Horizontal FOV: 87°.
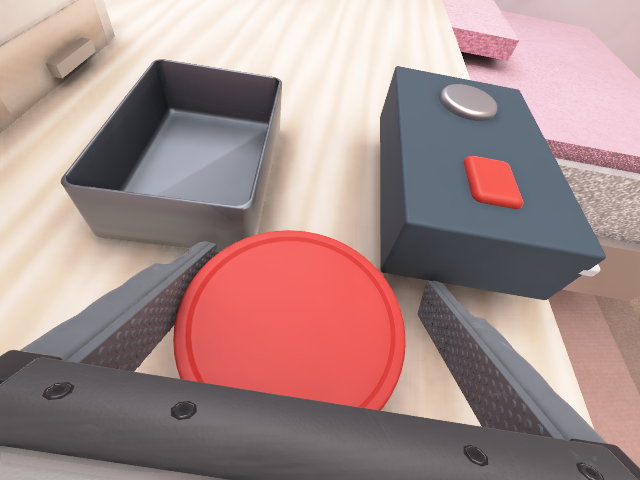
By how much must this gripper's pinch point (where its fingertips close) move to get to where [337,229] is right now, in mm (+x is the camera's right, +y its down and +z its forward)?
(14, -33, 55)

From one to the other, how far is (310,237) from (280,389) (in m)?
0.079

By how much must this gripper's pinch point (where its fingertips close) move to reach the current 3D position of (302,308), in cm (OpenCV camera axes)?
(-0.8, 0.8, -4.8)

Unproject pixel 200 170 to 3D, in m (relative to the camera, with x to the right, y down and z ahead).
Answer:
(-0.099, -0.058, 0.277)

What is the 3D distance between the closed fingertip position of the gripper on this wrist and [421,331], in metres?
0.076

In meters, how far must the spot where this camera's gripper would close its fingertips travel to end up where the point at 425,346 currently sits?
0.080

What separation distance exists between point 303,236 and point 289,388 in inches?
3.06

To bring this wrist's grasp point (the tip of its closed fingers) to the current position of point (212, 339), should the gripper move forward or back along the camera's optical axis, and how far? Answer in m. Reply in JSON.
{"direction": "back", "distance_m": 0.063}

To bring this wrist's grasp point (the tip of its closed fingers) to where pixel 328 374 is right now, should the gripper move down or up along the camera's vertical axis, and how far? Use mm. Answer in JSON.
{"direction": "down", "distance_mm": 32}

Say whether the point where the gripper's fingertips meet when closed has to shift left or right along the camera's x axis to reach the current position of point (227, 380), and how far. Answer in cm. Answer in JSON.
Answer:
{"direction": "left", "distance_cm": 3.7}

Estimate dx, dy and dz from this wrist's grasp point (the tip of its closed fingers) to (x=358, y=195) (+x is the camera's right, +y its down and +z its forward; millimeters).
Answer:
(33, -63, 82)

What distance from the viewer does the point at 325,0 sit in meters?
0.574

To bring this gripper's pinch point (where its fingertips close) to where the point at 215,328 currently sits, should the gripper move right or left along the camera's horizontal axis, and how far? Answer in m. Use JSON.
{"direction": "left", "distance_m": 0.046}

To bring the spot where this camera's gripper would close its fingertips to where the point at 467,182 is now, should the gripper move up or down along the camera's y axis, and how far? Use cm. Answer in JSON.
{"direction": "up", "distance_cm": 5.9}

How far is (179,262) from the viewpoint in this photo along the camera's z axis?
16.2 centimetres

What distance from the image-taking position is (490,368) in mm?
126

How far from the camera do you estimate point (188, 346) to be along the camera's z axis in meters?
0.140

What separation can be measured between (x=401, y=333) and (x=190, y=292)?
99 mm

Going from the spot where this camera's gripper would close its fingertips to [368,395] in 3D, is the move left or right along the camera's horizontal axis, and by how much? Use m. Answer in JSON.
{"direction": "right", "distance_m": 0.020}

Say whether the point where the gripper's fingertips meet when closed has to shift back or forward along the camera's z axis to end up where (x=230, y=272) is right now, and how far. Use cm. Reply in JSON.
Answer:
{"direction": "back", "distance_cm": 4.2}
